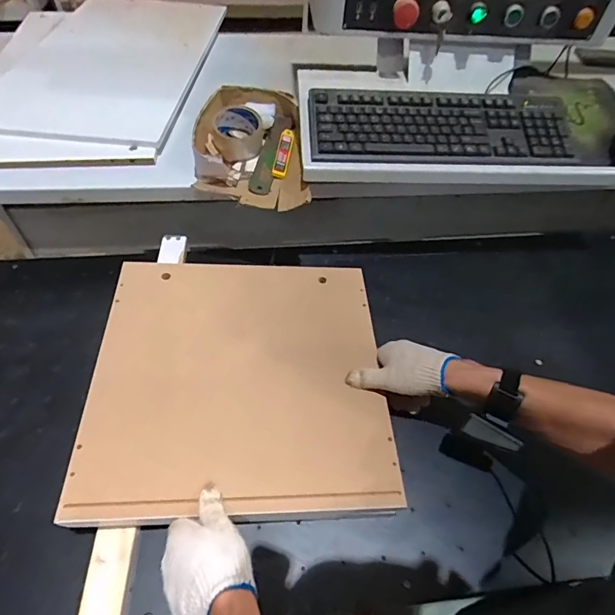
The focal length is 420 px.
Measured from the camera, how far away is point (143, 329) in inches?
23.85

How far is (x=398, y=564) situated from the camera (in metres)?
0.510

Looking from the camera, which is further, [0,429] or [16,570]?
[0,429]

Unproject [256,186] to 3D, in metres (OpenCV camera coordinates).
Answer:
(-0.085, -0.202, 0.708)

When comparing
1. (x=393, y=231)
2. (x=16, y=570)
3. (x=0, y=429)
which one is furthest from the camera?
(x=393, y=231)

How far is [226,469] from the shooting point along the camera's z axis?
0.586 metres

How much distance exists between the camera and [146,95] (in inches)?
31.85

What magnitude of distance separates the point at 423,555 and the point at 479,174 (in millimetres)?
561

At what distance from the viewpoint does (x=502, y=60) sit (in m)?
0.769

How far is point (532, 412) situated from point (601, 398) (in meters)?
0.072

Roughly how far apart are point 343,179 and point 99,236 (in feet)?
2.479

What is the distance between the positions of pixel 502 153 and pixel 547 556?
0.588m

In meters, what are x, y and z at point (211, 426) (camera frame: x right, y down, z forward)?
(-0.136, 0.168, 0.593)

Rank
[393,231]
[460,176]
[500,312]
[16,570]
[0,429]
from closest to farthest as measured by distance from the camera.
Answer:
[16,570]
[0,429]
[460,176]
[500,312]
[393,231]

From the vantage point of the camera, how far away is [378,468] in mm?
560

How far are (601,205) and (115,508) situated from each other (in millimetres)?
1344

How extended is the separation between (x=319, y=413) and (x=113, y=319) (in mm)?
332

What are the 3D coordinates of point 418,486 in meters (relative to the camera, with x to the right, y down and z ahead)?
(0.150, 0.243, 0.572)

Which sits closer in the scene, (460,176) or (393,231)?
(460,176)

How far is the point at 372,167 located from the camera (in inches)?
26.20

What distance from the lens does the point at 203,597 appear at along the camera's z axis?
37.6 centimetres

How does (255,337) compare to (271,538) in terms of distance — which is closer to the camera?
(271,538)

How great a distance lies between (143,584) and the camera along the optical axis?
1.605 feet
